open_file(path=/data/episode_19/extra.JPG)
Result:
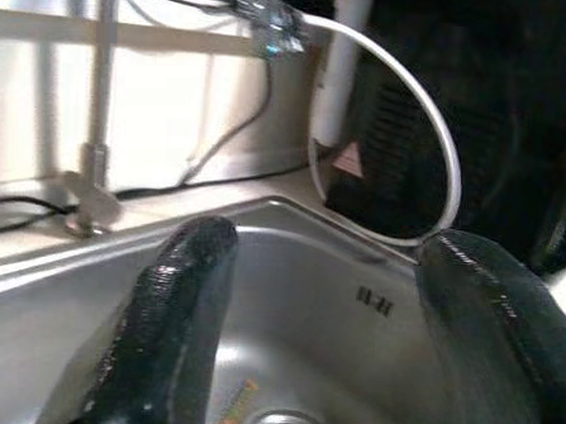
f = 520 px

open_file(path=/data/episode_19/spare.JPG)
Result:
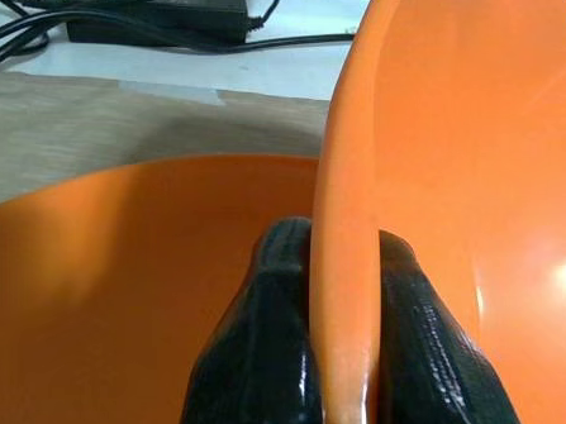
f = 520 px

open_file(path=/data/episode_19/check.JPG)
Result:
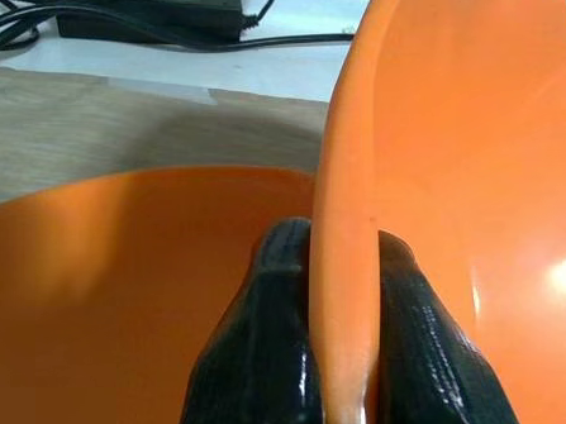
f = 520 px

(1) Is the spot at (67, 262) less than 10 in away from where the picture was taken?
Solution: yes
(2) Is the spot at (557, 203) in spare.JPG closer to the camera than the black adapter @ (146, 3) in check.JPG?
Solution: yes
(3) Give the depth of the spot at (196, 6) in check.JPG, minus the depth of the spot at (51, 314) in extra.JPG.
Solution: -4.1 in
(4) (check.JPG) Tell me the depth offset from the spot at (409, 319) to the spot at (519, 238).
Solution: 4.9 in
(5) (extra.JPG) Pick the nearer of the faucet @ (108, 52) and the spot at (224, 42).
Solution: the faucet @ (108, 52)
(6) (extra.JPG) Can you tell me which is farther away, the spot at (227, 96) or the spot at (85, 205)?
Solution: the spot at (227, 96)
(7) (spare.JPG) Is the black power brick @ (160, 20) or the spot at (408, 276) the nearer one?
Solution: the spot at (408, 276)
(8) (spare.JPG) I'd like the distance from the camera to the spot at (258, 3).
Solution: 15.9 in
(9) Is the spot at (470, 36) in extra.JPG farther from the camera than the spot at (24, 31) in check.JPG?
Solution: yes
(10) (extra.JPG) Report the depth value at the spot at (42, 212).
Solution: 20.8 in
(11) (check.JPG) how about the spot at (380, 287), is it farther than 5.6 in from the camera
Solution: no
